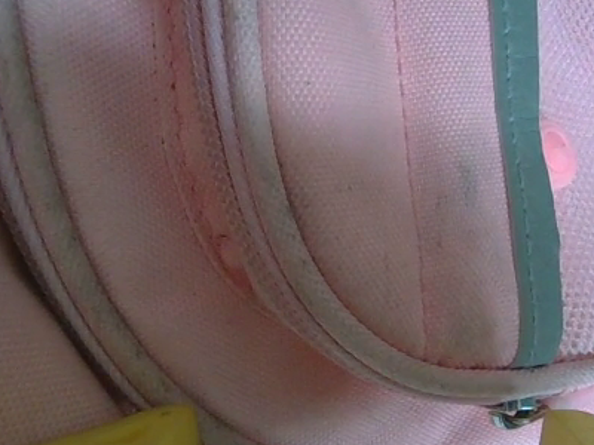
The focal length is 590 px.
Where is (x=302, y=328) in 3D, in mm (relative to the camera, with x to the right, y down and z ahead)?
(1, 16, 90)

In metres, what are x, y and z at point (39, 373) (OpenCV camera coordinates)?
(-0.036, 0.021, 0.087)

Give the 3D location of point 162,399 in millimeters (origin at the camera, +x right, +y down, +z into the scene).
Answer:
(-20, 27, 93)

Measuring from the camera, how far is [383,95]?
0.093 meters

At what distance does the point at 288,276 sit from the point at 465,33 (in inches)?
1.97

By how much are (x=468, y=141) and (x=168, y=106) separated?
49mm

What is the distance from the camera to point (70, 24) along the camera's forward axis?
3.41 inches

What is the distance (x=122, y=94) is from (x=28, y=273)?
3.0 centimetres

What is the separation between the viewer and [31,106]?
0.282 ft

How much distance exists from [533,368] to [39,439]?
77mm

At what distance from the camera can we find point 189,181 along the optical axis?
0.095 m

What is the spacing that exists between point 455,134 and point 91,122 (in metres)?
0.057

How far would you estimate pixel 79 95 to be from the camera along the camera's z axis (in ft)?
0.288

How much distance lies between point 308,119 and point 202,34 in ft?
0.062

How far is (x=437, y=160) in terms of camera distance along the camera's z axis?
3.79 inches

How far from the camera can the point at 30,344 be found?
8.8cm

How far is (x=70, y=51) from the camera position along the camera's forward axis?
8.7cm

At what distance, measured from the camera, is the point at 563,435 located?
0.081m
